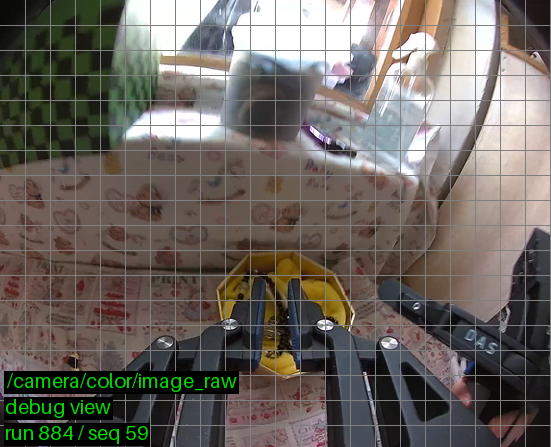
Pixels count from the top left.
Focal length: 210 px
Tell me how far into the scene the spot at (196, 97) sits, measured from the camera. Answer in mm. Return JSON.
{"answer_mm": 193}
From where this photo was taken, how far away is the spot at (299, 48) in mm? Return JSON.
{"answer_mm": 116}
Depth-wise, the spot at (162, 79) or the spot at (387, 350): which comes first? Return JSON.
{"answer": "spot at (387, 350)"}
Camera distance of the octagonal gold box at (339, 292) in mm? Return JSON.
{"answer_mm": 197}
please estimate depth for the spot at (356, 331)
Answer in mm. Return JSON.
{"answer_mm": 216}
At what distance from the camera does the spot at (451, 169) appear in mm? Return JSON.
{"answer_mm": 245}
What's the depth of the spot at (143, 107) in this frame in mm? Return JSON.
{"answer_mm": 142}
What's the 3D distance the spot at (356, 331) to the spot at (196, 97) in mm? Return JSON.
{"answer_mm": 328}
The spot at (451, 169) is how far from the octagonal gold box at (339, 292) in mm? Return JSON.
{"answer_mm": 283}
